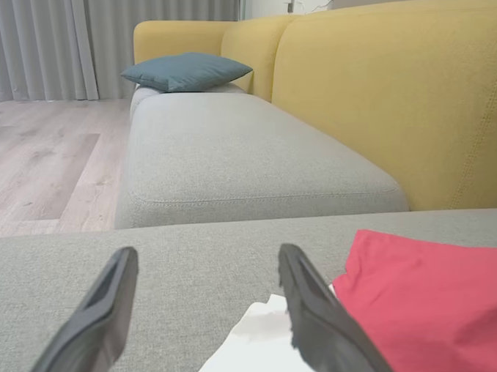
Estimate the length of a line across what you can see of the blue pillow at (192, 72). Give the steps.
True size ≈ 62.6 cm
Endpoints: (123, 72), (248, 72)
Size in pixels = 248 - 123 = 125 px
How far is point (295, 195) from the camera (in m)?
0.645
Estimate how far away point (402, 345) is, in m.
0.212
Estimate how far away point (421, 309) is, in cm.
22.6
